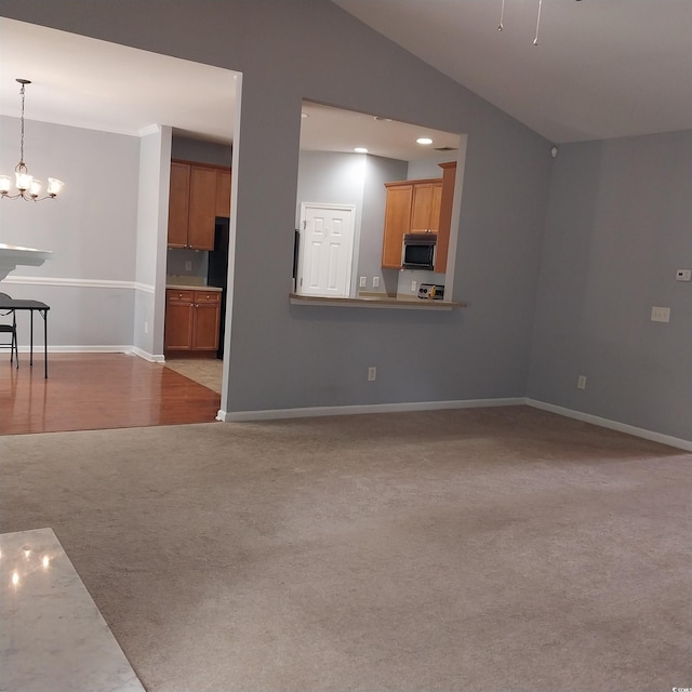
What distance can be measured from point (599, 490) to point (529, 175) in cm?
327

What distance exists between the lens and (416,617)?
2387mm

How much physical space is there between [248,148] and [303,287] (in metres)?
3.66

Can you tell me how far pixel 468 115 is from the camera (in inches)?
225

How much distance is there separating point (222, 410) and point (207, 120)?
10.1 feet

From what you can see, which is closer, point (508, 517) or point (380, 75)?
point (508, 517)

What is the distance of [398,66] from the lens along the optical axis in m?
5.27

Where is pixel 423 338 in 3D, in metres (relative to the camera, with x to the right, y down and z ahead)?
(0.69, -0.06, 5.80)

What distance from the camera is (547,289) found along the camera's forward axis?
6.34 metres

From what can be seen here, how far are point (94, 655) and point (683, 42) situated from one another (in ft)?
15.0

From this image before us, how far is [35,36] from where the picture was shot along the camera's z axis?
4.10 metres

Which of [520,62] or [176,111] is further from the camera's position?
[176,111]

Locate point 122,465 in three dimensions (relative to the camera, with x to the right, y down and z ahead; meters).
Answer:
(-1.30, 0.70, 3.79)

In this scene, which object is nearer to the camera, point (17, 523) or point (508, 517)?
point (17, 523)

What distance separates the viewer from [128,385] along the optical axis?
5.91m

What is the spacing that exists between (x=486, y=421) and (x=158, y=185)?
165 inches

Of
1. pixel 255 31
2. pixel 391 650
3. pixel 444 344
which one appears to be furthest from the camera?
pixel 444 344

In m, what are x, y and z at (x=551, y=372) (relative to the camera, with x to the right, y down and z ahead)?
(2.00, 0.26, 6.32)

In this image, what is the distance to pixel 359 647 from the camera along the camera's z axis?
2176 millimetres

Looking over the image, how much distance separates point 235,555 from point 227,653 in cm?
72

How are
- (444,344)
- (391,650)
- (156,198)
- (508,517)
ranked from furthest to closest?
(156,198) > (444,344) > (508,517) > (391,650)

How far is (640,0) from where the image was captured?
3.83 meters

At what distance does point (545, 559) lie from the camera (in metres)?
2.97
